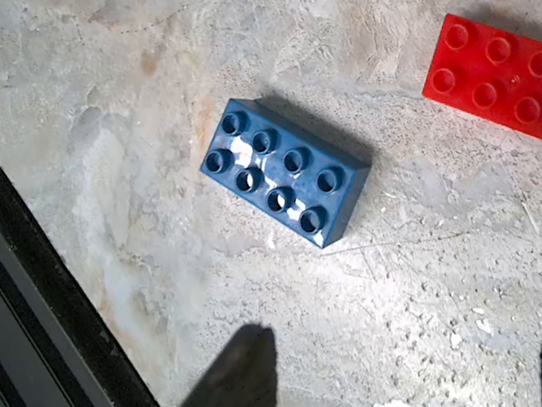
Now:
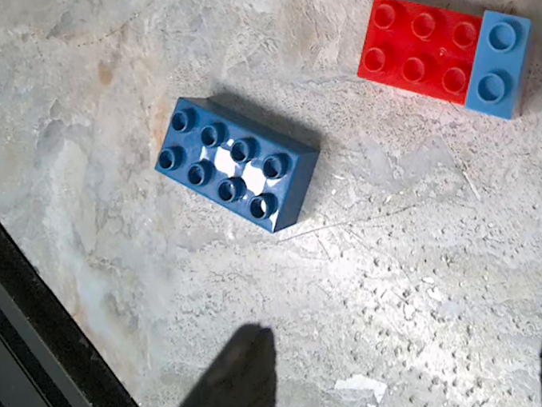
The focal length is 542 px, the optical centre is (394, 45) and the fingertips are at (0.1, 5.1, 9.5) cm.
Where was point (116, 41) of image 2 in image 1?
[161, 31]
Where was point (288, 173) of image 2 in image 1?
[342, 189]
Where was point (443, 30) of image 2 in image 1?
[518, 58]
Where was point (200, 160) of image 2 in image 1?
[248, 166]
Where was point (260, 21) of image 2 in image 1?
[315, 26]
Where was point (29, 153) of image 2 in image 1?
[63, 139]
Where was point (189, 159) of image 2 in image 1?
[237, 164]
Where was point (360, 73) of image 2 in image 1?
[425, 92]
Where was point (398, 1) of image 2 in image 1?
[471, 23]
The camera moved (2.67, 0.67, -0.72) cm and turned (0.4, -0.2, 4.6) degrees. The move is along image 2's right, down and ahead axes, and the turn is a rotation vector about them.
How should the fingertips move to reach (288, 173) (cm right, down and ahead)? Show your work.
In image 1: (342, 189)
Lens distortion: small
Corrected for the turn = (342, 189) rotated by (-0.4, 0.2, -4.6) degrees = (356, 197)
Disparity in x = 356 - 288 = 68 px
Pixels from centre = 356 - 394 = -38 px
Depth = (focal length · move right - pixels from centre · move ahead) / disparity = (542 · 2.67 - (-38) · (-0.72)) / 68 = (1447.14 - 27.36) / 68 = 1419.78 / 68 = 20.9 cm
Right of the camera ≈ -4.1 cm
Down from the camera ≈ 4.6 cm
Offset = (right, down, depth) - fingertips = (-4.1, 4.6, 20.9) - (0.1, 5.1, 9.5) = (-4.2, -0.5, 11.4) cm
Between the fingers? no
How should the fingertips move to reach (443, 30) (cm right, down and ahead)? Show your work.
In image 1: (518, 58)
Lens distortion: small
Corrected for the turn = (518, 58) rotated by (-0.4, 0.2, -4.6) degrees = (521, 52)
Disparity in x = 521 - 443 = 78 px
Pixels from centre = 521 - 394 = 127 px
Depth = (focal length · move right - pixels from centre · move ahead) / disparity = (542 · 2.67 - 127 · (-0.72)) / 78 = (1447.14 - (-91.44)) / 78 = 1538.58 / 78 = 19.7 cm
Right of the camera = (x - centre x) · depth / focal length = (443 - 394) · 19.7 / 542 = 1.8 cm
Down from the camera = (y - centre y) · depth / focal length = (30 - 45) · 19.7 / 542 = -0.5 cm
Offset = (right, down, depth) - fingertips = (1.8, -0.5, 19.7) - (0.1, 5.1, 9.5) = (1.7, -5.6, 10.2) cm
Between the fingers? no
